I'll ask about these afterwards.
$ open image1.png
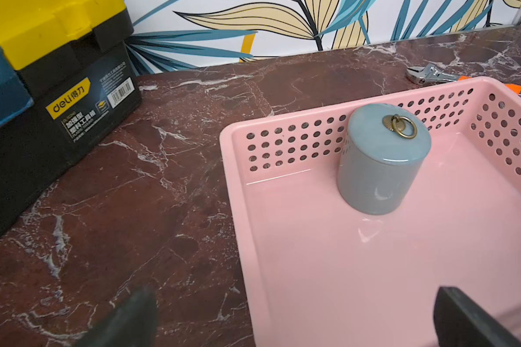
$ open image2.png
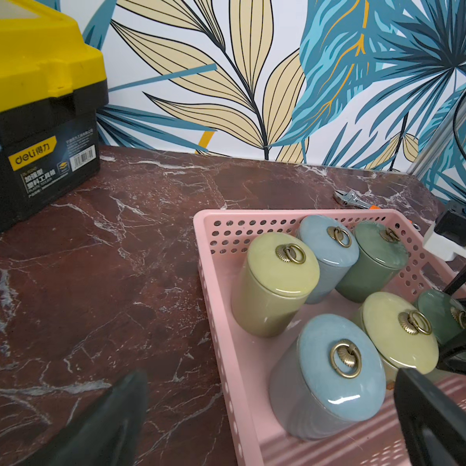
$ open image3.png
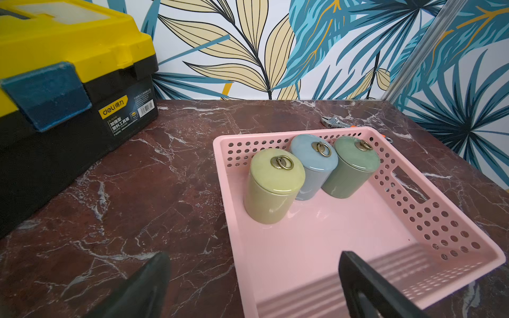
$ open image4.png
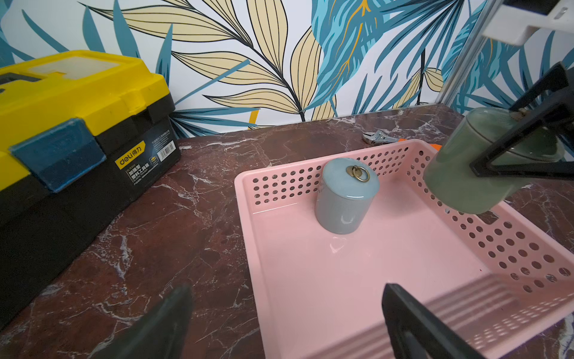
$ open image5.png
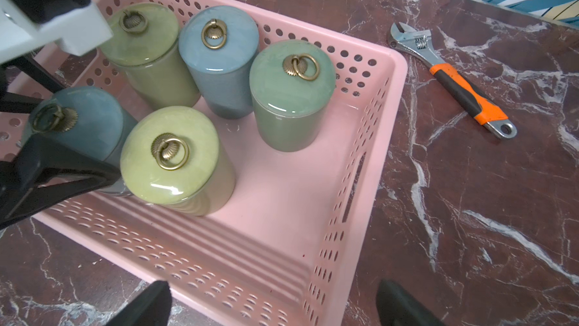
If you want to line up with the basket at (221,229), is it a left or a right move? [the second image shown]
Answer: Left.
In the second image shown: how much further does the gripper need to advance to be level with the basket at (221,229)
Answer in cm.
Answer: ~21.8 centimeters.
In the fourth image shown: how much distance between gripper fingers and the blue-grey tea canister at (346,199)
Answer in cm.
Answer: ~18.6 centimeters.
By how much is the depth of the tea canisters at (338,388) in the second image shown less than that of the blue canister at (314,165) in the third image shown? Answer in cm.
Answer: 7.3 centimeters.
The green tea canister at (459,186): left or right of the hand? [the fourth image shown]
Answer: Right.
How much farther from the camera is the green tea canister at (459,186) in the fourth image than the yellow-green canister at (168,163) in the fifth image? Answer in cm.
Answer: 5.9 centimeters.
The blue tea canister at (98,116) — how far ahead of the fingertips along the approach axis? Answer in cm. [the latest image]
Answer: ~11.6 centimeters.
